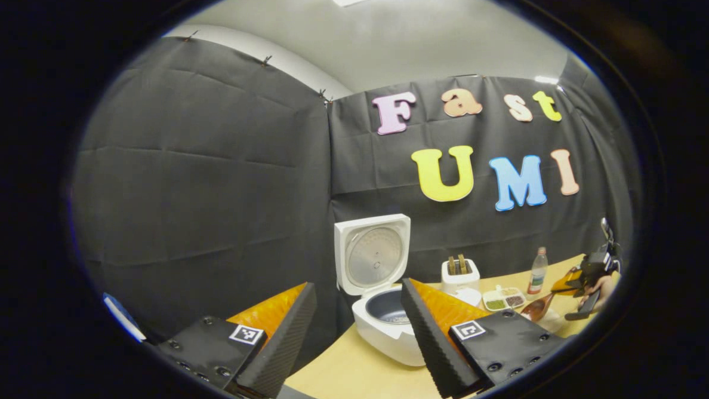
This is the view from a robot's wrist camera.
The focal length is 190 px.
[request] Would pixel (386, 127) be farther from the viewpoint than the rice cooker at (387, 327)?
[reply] yes
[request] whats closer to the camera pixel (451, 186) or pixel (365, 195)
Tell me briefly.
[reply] Pixel (451, 186), by the look of it.
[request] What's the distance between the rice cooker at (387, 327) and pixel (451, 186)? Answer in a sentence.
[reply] They're about 32.6 inches apart.
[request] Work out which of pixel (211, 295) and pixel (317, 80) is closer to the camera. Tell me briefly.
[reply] Going with pixel (211, 295).
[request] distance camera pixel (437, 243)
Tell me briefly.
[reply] Close to 37.2 inches.
